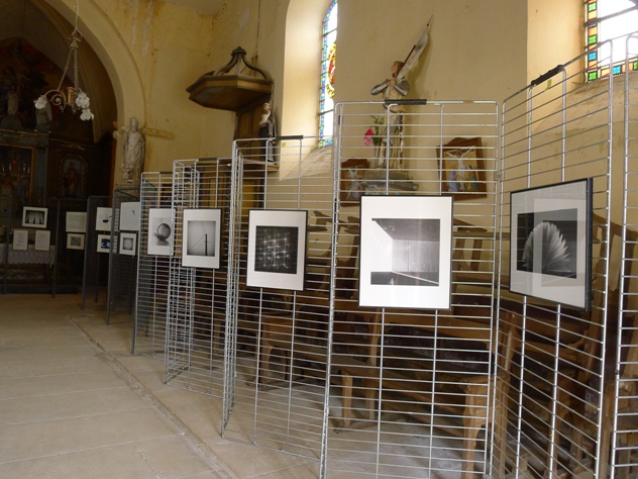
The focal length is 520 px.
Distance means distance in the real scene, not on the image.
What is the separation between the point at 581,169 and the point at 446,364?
1865mm

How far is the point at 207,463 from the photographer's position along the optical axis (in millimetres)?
3149

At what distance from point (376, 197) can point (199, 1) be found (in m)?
10.1

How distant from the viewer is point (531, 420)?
3.63 metres

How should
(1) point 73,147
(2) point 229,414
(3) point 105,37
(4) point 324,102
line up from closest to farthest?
(2) point 229,414 < (4) point 324,102 < (3) point 105,37 < (1) point 73,147

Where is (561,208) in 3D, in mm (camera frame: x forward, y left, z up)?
(2072, -975, 124)

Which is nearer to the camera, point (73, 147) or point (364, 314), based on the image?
point (364, 314)

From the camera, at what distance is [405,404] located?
4.06 meters

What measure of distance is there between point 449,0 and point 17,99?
12988 millimetres

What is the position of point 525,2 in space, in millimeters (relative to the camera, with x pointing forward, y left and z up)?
(4570, -1829, 2097)

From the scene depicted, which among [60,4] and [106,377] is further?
[60,4]

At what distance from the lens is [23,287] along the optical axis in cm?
1140

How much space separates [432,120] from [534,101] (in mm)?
1152

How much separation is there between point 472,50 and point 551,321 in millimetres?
3130

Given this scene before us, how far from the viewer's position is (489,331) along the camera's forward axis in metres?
3.00

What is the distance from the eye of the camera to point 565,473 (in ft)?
9.61

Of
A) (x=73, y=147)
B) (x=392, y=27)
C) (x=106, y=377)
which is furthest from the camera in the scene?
(x=73, y=147)

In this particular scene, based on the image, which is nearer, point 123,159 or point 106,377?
point 106,377

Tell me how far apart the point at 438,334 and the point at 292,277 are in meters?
1.41

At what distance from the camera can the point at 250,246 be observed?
11.1 feet

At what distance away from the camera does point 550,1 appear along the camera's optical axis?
4676mm

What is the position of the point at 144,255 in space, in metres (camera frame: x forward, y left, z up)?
(6.11, 2.06, -0.19)

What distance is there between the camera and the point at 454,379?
354 cm
